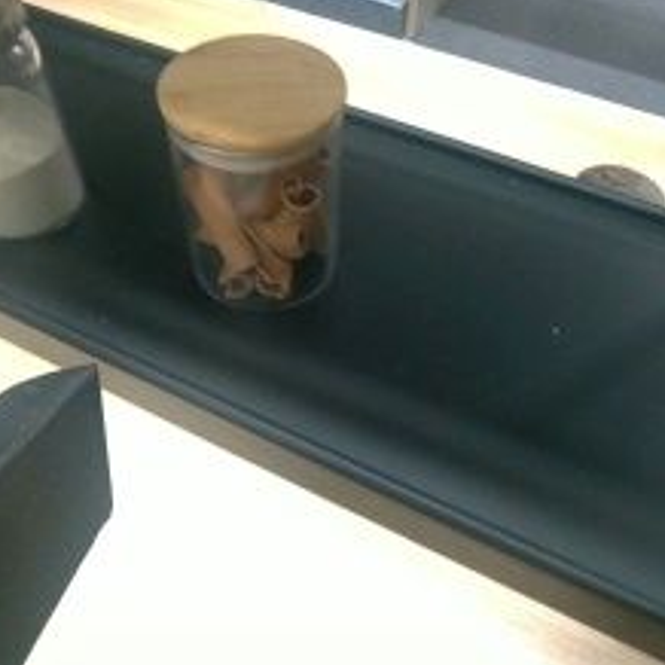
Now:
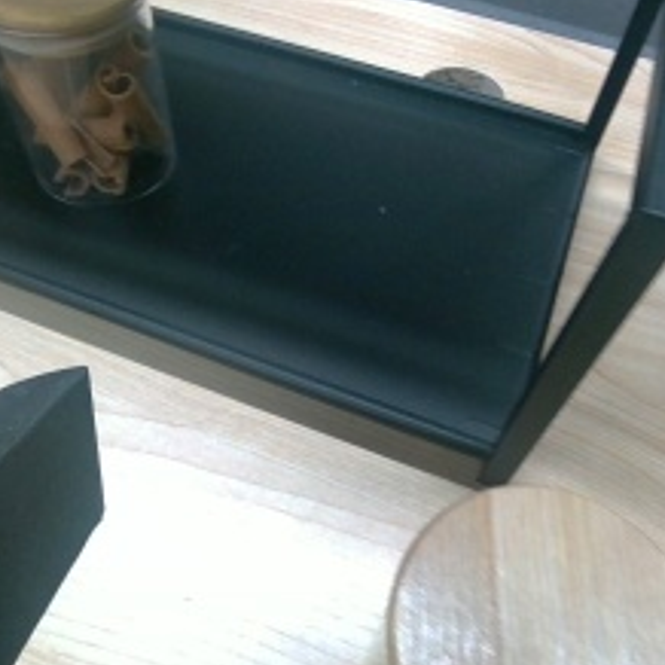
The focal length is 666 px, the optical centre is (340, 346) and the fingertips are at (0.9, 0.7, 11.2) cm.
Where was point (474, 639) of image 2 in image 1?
out of view
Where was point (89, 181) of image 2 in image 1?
[253, 284]
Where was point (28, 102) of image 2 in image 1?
[204, 204]
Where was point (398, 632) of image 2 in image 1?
out of view
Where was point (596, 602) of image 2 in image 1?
out of view
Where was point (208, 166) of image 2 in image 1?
[369, 268]
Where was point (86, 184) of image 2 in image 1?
[249, 287]
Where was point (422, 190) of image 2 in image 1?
[594, 309]
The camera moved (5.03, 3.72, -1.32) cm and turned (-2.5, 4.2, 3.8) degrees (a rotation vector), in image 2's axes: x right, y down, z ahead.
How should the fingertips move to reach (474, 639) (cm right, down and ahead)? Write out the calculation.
Same point in image 1: out of view, so can't triangulate
Depth: about 13.4 cm
Right of the camera = (x - centre x) * depth / focal length = (474 - 340) * 13.4 / 666 = 2.7 cm
Down from the camera = (y - centre y) * depth / focal length = (639 - 346) * 13.4 / 666 = 5.9 cm
From the fingertips = (right, down, depth) - fingertips = (2.7, 5.9, 13.4) - (0.9, 0.7, 11.2) = (1.8, 5.2, 2.2) cm
Is that point where the fingertips would close? no
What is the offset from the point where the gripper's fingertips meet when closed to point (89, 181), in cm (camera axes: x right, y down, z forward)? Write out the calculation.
Same point in image 1: (253, 284)
Lens distortion: small
With the camera's turn undone = (253, 284) rotated by (2.5, -4.2, -3.8) degrees = (197, 261)
Parallax in x = 197 - 89 = 108 px
Pixels from centre = 197 - 340 = -143 px
Depth = (focal length * move right - pixels from centre * move ahead) / parallax = (666 * 5.03 - (-143) * (-1.32)) / 108 = (3349.98 - 188.76) / 108 = 3161.22 / 108 = 29.3 cm
Right of the camera = (x - centre x) * depth / focal length = (89 - 340) * 29.3 / 666 = -11.0 cm
Down from the camera = (y - centre y) * depth / focal length = (181 - 346) * 29.3 / 666 = -7.3 cm
From the fingertips = (right, down, depth) - fingertips = (-11.0, -7.3, 29.3) - (0.9, 0.7, 11.2) = (-11.9, -8.0, 18.1) cm
Is that point where the fingertips would close? no
